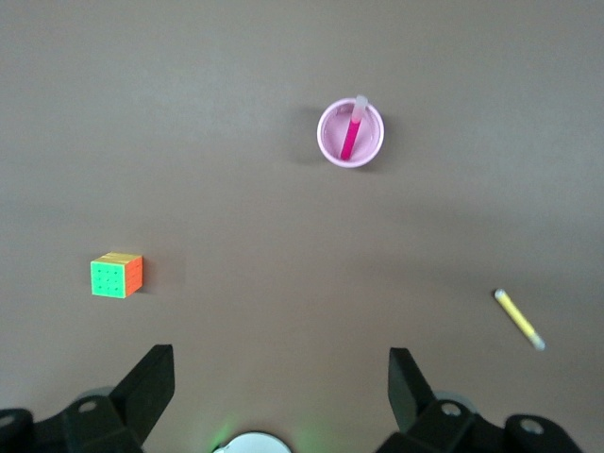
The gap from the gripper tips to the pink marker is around 395 millimeters.
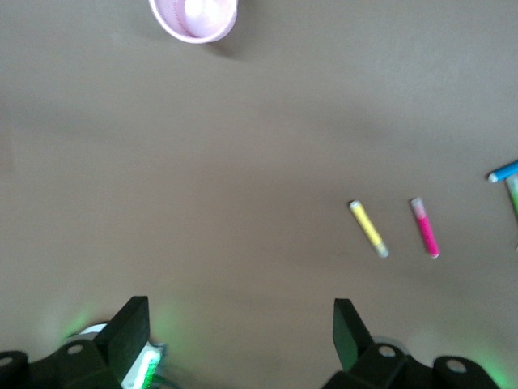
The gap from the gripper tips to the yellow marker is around 405 millimeters.
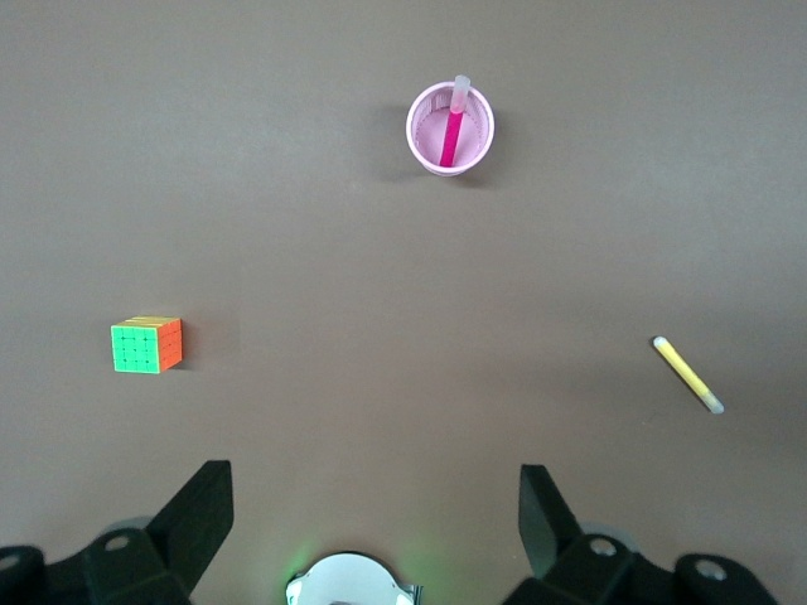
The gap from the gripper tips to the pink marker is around 427 millimeters.
